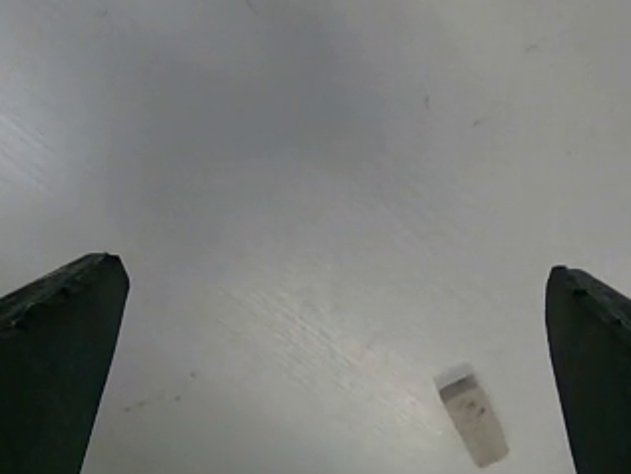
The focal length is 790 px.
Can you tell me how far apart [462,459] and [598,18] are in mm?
248

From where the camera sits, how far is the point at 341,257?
0.373 metres

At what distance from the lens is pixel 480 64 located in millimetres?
340

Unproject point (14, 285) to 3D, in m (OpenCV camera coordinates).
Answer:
(-0.133, 0.021, 0.356)

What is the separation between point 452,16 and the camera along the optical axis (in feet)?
1.078

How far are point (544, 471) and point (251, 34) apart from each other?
0.995ft

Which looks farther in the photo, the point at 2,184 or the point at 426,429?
the point at 426,429

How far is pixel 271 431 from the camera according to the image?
413 mm

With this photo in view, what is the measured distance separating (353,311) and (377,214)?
0.053m

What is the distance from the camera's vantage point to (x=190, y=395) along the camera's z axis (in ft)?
1.298

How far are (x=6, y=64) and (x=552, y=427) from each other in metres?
0.336

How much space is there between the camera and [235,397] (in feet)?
1.312

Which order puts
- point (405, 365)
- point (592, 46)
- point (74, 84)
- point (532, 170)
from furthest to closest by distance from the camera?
point (405, 365) > point (532, 170) > point (592, 46) > point (74, 84)

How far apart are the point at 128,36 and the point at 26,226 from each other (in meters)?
0.095

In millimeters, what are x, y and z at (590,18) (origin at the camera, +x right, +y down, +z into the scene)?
(123, -97, 337)

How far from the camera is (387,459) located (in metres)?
0.433

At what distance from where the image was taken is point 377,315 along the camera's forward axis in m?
0.391

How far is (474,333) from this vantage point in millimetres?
404

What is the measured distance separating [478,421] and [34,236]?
242 millimetres

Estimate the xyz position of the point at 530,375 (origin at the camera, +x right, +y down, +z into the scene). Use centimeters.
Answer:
(11.7, 7.5, 42.2)

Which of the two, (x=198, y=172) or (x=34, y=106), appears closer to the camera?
(x=34, y=106)

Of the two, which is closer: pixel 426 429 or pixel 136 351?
pixel 136 351

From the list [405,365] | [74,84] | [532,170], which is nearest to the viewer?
[74,84]
